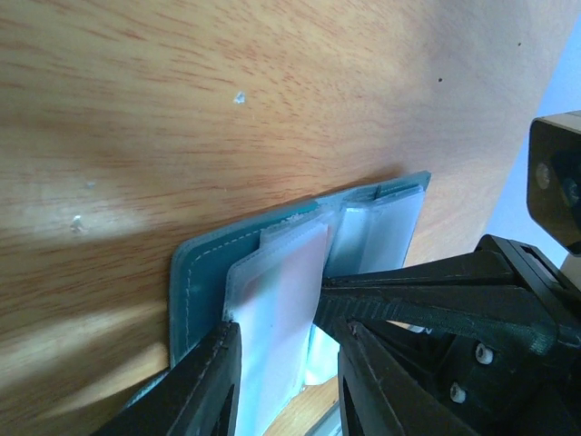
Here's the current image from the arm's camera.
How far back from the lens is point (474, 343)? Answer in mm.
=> 127 mm
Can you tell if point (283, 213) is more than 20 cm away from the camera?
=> no
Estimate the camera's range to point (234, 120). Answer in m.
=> 0.085 m
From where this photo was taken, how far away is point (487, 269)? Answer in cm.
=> 14.1 cm
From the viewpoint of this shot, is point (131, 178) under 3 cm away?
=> no
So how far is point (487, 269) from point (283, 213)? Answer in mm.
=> 89 mm
